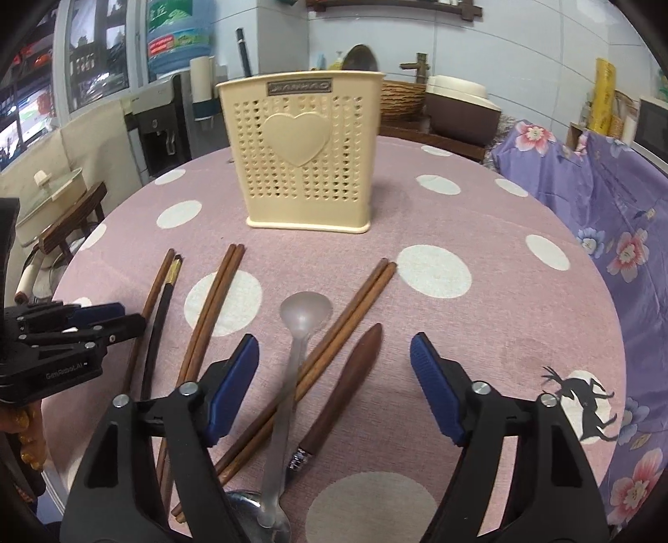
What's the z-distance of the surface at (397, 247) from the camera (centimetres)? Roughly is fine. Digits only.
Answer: 24
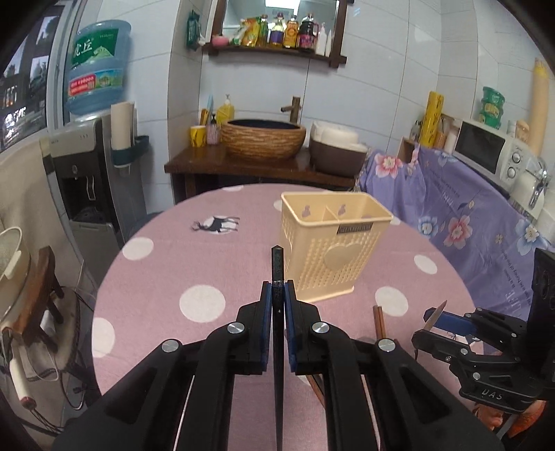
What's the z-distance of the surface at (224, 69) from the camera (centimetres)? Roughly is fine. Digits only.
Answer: 88
